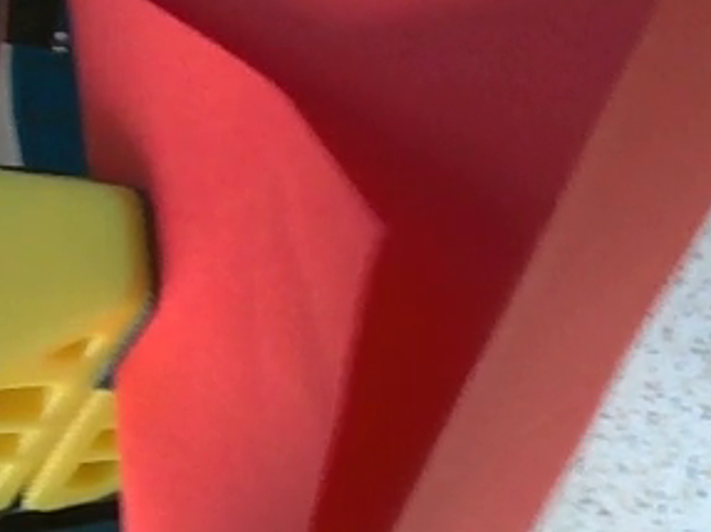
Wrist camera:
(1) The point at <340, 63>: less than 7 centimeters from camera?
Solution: no
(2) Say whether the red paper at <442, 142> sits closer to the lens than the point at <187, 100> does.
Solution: yes
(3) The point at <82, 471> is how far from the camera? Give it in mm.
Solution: around 156 millimeters
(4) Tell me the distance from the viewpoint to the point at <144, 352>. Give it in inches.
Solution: around 5 inches
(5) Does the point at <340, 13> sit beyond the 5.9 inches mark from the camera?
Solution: no
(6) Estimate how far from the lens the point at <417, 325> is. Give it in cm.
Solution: around 9 centimeters
